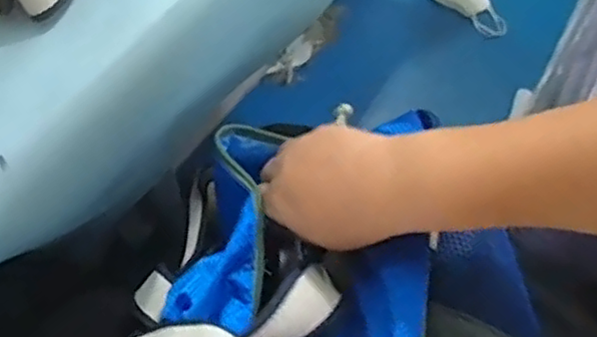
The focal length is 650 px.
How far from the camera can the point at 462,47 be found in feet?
4.596

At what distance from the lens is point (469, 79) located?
1.390m

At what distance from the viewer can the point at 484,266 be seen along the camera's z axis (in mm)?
476

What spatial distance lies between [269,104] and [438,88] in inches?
14.71

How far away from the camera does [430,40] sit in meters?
1.389

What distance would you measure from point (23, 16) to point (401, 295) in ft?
0.956

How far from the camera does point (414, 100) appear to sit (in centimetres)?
136.3

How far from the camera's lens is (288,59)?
3.898ft

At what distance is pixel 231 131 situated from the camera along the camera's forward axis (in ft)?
1.654

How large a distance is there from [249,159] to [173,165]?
17.57 inches

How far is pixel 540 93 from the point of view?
1.345 metres

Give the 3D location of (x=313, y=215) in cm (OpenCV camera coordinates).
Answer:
(0.6, 2.7, 42.0)

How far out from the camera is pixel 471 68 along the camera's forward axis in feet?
4.567

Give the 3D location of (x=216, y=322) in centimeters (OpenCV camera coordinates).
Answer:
(-5.5, 9.6, 42.6)

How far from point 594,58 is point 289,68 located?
20.71 inches

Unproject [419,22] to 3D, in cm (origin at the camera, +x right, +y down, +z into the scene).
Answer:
(24.4, -30.9, 138.9)
